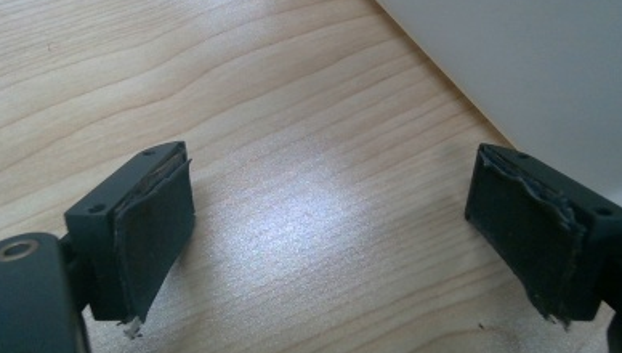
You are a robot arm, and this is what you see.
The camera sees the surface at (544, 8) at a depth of 11.3 cm.
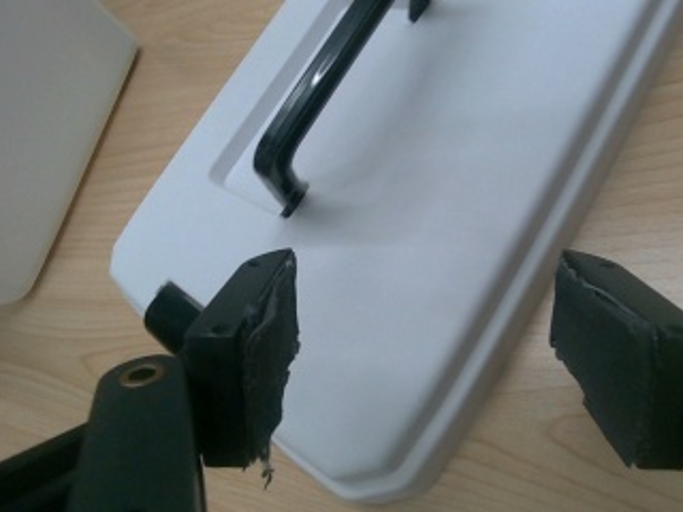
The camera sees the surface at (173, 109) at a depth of 30.9 cm.
